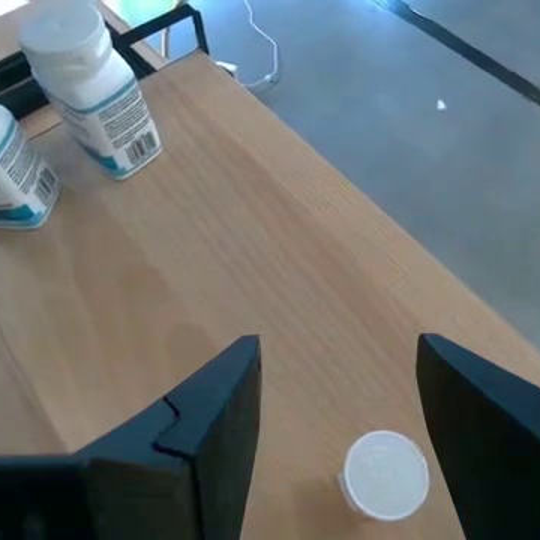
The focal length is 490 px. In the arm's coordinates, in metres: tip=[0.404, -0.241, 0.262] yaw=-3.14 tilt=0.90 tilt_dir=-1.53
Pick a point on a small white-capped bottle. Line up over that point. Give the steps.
Small white-capped bottle: pixel (384, 476)
Spot straight below the gripper: (337, 455)
Gap right in the picture ≈ 0.013 m
Gap up in the picture ≈ -0.017 m
Picture right, in the arm's axes = (cos(yaw), sin(yaw)) = (cos(-3.14), sin(-3.14)) = (-1.000, -0.002)
Picture up, in the arm's axes = (-sin(yaw), cos(yaw)) = (0.002, -1.000)
Move = gap right · picture right + gap up · picture up = 0.013 · (-1.000, -0.002) + (-0.017) · (0.002, -1.000) = (-0.013, 0.017) m
New position = tip + move = (0.404, -0.241) + (-0.013, 0.017) = (0.391, -0.224) m
Distance to move = √((-0.013)² + 0.017²) = 0.021 m
Lined up to begin with (within 0.02 m)? 0.021 ≥ 0.02, so no
